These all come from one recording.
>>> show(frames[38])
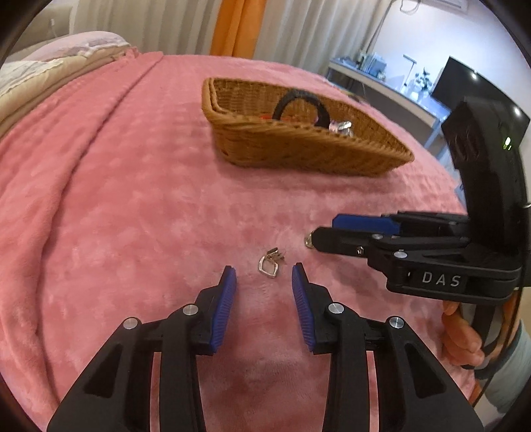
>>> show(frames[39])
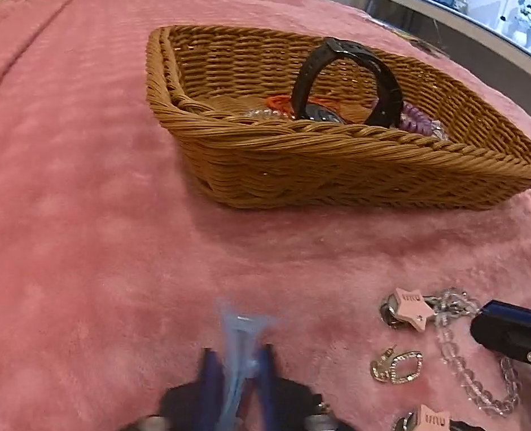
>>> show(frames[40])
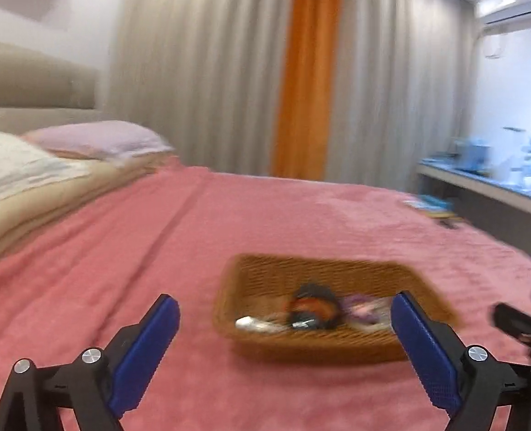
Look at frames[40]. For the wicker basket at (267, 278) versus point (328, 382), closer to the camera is point (328, 382).
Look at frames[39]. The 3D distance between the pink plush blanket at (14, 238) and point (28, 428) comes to 9.2 centimeters.
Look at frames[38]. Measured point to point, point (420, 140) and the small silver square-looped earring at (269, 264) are 182.9 centimeters apart.
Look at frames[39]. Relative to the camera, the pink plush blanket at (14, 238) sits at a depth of 13.4 centimeters.
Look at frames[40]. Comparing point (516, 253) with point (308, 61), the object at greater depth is point (308, 61).
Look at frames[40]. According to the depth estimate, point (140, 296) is 36.9 centimeters from the camera.
